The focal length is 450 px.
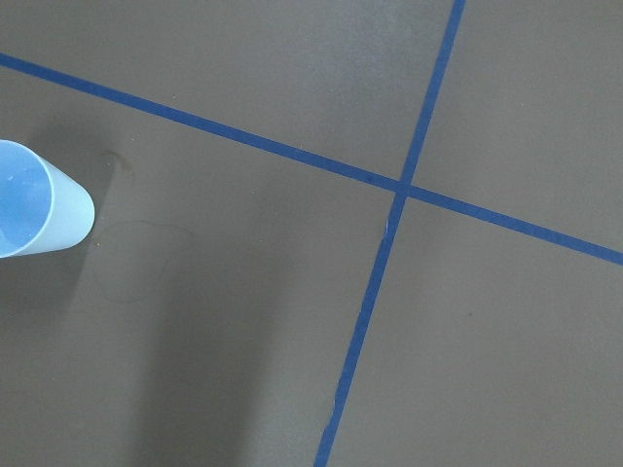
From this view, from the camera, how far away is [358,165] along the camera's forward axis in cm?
38.4

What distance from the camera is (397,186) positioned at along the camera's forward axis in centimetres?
38.3

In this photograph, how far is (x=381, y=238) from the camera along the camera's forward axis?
37.9 cm

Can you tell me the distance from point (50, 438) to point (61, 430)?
0.035ft

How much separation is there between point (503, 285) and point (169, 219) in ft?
0.94

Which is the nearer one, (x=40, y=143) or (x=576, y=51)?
(x=40, y=143)

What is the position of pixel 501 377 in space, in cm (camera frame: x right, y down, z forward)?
(15.8, 12.1, 37.2)

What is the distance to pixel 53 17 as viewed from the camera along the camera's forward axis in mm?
384

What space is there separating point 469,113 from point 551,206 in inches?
4.22

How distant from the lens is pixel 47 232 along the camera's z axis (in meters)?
0.29

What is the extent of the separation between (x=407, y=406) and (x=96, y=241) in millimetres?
288

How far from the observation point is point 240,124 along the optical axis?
383 millimetres

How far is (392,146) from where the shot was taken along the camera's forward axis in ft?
1.27

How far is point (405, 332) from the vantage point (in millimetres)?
372

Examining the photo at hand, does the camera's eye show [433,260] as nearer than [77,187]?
No

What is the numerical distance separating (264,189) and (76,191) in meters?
0.14

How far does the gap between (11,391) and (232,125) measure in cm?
27.9

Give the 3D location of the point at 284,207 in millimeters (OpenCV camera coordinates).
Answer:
(-23, -20, 378)

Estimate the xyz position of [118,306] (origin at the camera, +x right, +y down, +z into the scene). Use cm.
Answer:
(-15.7, 6.1, 36.5)

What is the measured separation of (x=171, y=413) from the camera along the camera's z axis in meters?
0.36

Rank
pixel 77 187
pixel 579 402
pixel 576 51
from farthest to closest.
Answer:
pixel 576 51 > pixel 579 402 > pixel 77 187

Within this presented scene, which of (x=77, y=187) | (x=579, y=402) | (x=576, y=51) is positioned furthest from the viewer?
(x=576, y=51)

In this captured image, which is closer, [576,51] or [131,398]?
[131,398]
